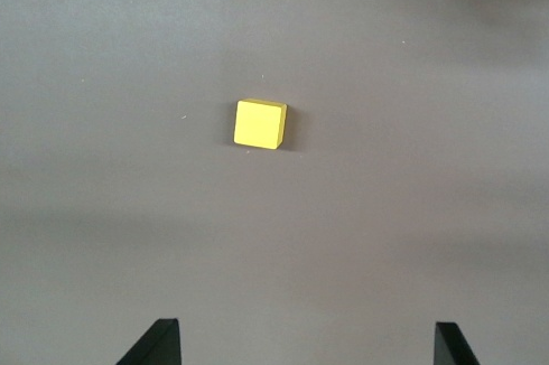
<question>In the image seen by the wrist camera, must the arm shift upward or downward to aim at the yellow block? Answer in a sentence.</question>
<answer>In the gripper's camera frame, the direction toward the yellow block is up.</answer>
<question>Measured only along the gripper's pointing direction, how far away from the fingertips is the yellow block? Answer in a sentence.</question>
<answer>Along where the gripper points, the separation between its tips and the yellow block is 0.339 metres.</answer>
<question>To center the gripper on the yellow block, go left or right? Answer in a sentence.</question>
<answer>Compared with the jaws, the yellow block is off to the left.</answer>
